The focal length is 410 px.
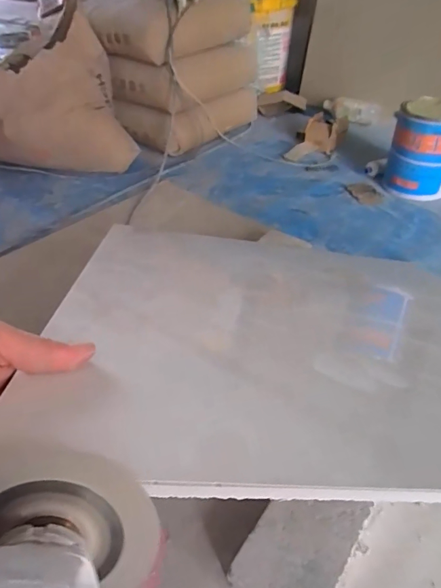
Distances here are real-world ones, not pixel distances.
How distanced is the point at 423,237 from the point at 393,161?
0.225 m

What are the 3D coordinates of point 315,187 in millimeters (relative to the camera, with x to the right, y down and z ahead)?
(255, -286, 1097)

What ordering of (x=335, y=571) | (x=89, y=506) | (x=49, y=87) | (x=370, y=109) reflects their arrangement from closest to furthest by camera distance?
(x=89, y=506) < (x=335, y=571) < (x=49, y=87) < (x=370, y=109)

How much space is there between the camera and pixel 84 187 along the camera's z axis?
1.139 meters

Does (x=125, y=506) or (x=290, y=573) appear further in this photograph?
(x=290, y=573)

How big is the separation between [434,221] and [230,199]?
489 mm

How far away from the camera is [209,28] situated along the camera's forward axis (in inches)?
46.55

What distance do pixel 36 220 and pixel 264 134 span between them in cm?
79.1

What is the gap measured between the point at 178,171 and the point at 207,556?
38.70 inches

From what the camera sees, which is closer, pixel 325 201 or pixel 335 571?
pixel 335 571

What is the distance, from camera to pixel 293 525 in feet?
1.435

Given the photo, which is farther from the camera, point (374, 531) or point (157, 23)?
point (157, 23)

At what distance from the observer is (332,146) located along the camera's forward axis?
48.83 inches

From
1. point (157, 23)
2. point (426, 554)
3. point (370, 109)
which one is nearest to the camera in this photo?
point (426, 554)

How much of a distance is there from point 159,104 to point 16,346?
1.125m

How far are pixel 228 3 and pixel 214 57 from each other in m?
0.142

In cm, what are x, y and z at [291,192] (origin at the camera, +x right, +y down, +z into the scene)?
(18.7, -26.8, 107.5)

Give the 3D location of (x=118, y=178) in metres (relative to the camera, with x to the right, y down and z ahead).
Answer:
(-0.291, -0.328, 1.160)

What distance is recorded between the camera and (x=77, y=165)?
1210 millimetres

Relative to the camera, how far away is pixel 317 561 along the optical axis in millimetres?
413

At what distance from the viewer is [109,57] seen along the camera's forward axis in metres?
1.250

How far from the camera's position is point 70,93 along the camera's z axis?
1068 millimetres

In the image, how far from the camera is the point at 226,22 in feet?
3.905
